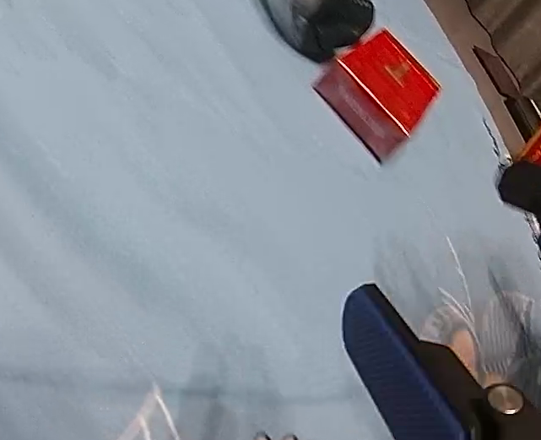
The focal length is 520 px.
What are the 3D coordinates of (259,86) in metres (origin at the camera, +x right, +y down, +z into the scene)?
(-0.004, -0.063, 0.244)

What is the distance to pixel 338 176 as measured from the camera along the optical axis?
0.808 feet

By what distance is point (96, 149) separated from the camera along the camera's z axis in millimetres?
171

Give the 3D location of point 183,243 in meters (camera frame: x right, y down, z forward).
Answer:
(-0.029, 0.008, 0.175)

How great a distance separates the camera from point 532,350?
11.38 inches

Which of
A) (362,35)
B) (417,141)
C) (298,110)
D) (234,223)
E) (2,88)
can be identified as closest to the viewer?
(2,88)

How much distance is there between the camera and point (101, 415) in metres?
0.13

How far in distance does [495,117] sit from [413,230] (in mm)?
1730

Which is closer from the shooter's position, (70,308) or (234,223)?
(70,308)

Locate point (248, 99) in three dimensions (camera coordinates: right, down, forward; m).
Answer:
(-0.009, -0.055, 0.235)

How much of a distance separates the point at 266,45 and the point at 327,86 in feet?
0.13

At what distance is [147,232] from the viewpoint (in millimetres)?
168

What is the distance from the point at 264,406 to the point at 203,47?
0.531ft

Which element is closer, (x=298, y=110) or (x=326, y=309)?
(x=326, y=309)

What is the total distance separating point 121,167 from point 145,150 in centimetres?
1.4

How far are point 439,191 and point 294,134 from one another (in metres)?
0.11

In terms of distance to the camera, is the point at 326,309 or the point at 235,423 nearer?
the point at 235,423

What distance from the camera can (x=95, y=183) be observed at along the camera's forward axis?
0.540ft

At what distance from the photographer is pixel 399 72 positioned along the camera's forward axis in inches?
11.71

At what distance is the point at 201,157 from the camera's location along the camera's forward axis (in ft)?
0.65

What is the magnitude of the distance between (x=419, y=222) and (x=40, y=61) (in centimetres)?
20.1

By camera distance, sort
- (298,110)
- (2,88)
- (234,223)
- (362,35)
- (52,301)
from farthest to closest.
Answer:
(362,35)
(298,110)
(234,223)
(2,88)
(52,301)

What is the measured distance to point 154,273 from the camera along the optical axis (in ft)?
0.53
